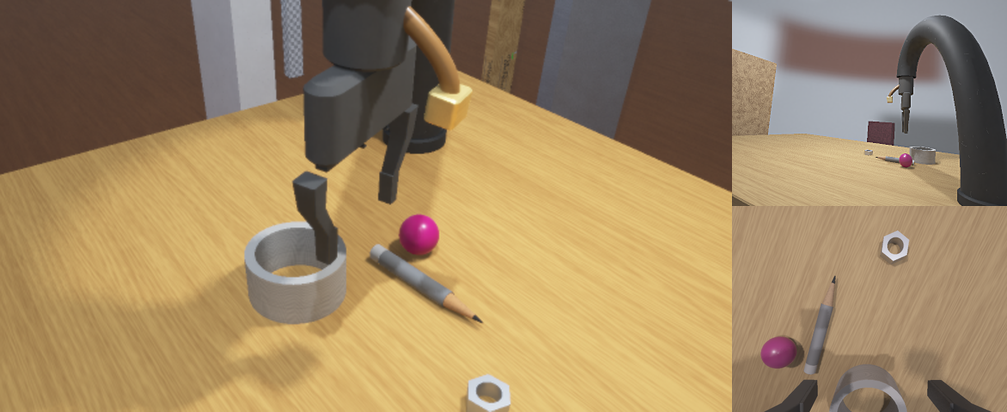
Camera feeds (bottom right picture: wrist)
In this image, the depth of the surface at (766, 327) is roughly 205 mm.
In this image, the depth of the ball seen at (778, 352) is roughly 168 mm.
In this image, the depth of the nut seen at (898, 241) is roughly 206 mm.
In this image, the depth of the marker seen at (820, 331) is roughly 193 mm.
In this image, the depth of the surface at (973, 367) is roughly 224 mm.
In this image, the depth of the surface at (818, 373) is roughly 210 mm.
